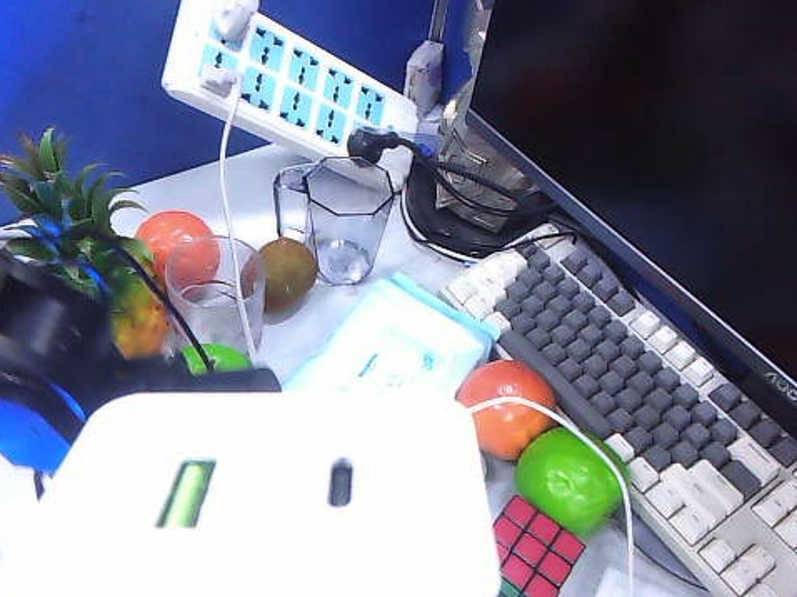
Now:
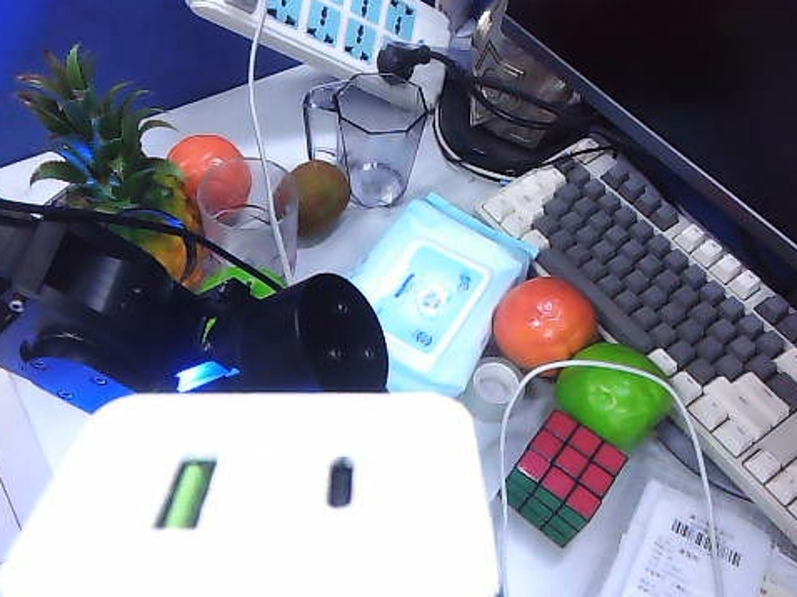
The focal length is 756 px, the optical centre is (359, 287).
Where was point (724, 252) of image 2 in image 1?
[679, 339]
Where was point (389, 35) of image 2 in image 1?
[359, 120]
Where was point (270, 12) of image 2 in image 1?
[244, 96]
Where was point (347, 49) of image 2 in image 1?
[318, 132]
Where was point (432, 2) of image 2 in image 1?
[401, 89]
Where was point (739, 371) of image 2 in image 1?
[694, 457]
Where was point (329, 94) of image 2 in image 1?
[299, 175]
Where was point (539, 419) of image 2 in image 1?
[499, 504]
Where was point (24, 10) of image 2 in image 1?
[1, 88]
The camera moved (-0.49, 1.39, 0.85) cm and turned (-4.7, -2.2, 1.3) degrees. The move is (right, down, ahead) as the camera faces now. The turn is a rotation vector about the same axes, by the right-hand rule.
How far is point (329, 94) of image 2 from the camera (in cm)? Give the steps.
In image 1: (299, 175)
Lens distortion: small
Without the rotation = (299, 175) rotated by (4.7, 2.2, -1.3) degrees = (324, 112)
Shift in y = 112 − 94 = 18 px
Pixels from centre = 112 − 287 = -175 px
Depth = (focal length × move down − pixels from centre × move ahead) ÷ shift = (756 × 1.39 − (-175) × 0.85) ÷ 18 = (1050.84 − (-148.75)) ÷ 18 = 1199.59 ÷ 18 = 66.6 cm
